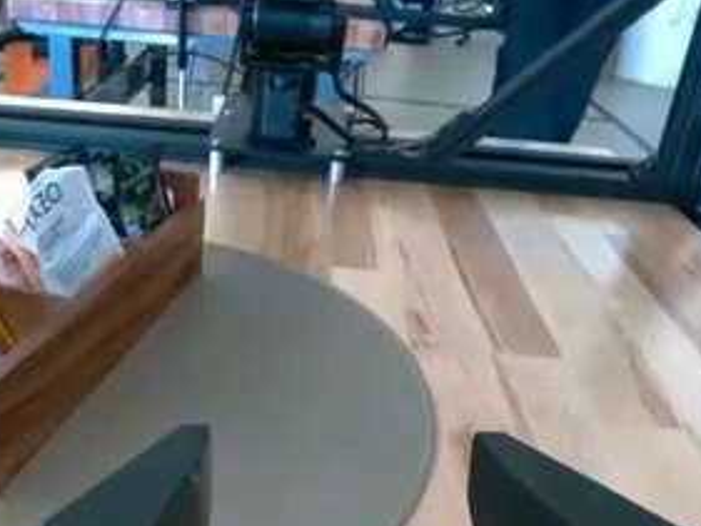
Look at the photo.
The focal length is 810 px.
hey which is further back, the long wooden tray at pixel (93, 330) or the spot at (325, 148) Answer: spot at (325, 148)
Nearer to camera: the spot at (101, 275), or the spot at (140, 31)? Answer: spot at (101, 275)
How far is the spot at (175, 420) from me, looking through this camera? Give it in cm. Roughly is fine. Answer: 36
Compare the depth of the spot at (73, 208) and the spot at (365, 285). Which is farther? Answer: spot at (365, 285)
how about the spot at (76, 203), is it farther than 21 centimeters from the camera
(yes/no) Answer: Yes.
